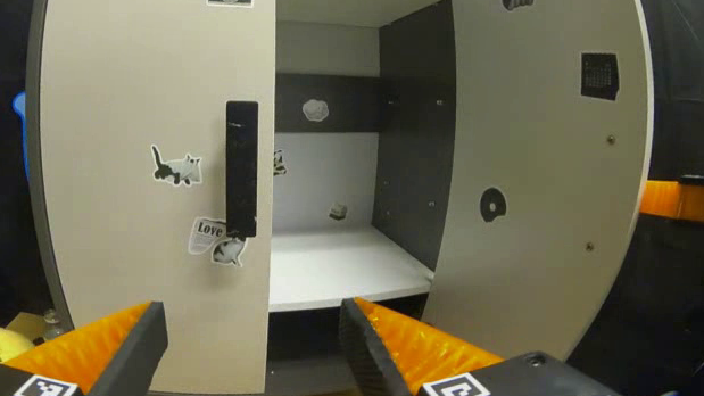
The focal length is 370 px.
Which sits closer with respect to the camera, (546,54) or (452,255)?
(546,54)

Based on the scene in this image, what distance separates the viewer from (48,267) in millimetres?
321

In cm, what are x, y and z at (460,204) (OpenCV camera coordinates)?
(14.1, 1.3, 46.6)

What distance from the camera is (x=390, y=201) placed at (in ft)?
2.36

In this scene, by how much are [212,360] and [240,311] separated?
4.43 inches

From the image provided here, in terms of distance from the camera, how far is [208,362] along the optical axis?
44.8cm

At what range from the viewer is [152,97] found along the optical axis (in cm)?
31.6

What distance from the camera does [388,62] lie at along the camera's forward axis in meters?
0.67

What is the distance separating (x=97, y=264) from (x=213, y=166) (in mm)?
196

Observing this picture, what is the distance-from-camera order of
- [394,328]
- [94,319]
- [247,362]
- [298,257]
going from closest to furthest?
[394,328]
[94,319]
[247,362]
[298,257]

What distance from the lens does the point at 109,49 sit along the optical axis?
0.924 feet

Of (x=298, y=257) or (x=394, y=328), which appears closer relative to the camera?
(x=394, y=328)

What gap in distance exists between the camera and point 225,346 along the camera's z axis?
44.6 cm

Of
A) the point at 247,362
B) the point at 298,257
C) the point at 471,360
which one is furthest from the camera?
the point at 298,257

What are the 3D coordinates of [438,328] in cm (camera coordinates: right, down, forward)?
(13.6, 22.0, 50.7)

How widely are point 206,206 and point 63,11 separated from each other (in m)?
0.29

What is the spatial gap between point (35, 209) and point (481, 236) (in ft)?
1.68

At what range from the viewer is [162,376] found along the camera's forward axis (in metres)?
0.44

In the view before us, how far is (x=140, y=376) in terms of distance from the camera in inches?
3.99

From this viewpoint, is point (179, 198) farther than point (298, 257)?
No

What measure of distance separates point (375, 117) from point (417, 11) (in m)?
0.28

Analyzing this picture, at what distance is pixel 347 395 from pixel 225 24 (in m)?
0.81

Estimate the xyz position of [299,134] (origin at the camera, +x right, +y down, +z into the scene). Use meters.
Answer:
(-0.101, -0.139, 0.705)
